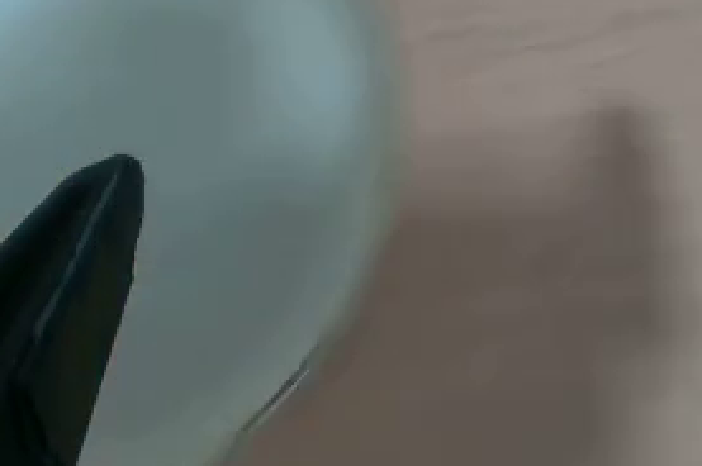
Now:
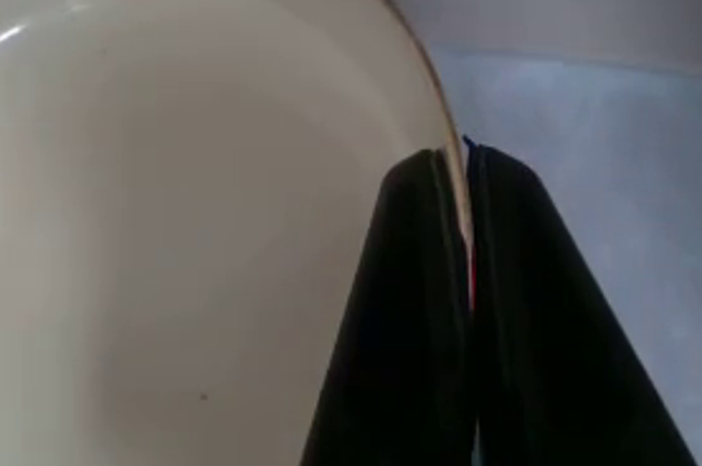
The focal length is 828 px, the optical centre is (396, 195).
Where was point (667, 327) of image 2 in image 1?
out of view
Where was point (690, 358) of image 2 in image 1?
out of view
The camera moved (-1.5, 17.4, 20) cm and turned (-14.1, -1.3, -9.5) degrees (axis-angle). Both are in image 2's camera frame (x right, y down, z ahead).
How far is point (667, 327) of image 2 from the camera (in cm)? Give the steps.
Match in image 1: out of view, so can't triangulate
Estimated depth ≈ 67.4 cm
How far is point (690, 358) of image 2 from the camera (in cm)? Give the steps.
Match in image 1: out of view, so can't triangulate
Estimated depth ≈ 66.9 cm
